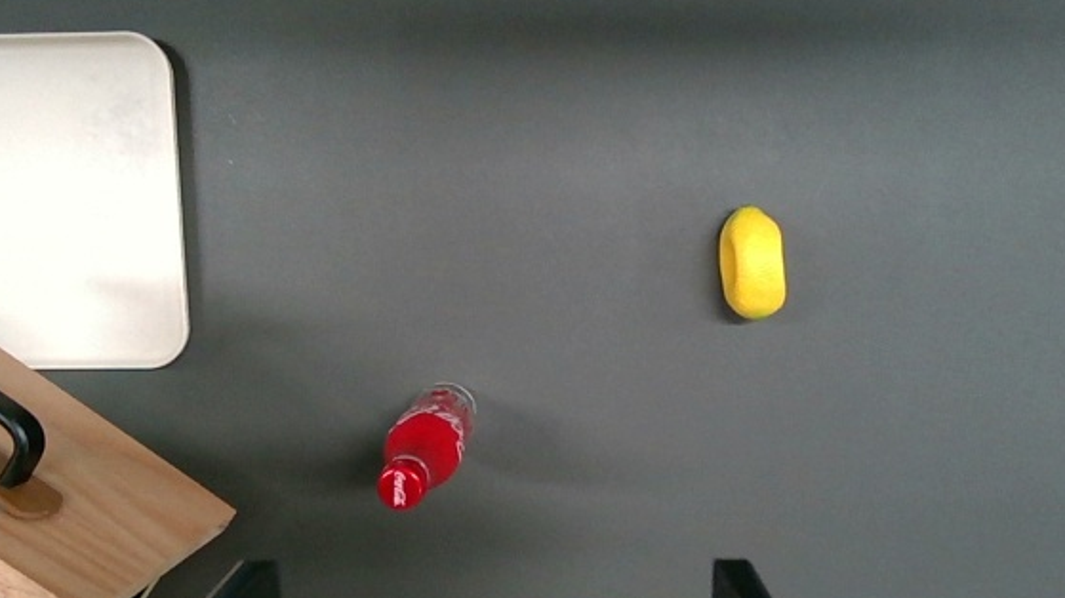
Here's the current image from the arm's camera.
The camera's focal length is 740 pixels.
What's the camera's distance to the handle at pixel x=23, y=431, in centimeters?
The camera is 34.4 centimeters from the handle at pixel x=23, y=431.
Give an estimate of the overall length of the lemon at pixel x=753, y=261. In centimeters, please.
8.6 centimeters, roughly.
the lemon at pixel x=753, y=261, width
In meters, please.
roughly 0.048 meters
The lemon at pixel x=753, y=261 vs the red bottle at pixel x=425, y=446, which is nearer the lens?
The red bottle, by the look of it.
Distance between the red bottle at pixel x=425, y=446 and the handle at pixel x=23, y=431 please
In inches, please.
8.4 inches or so.
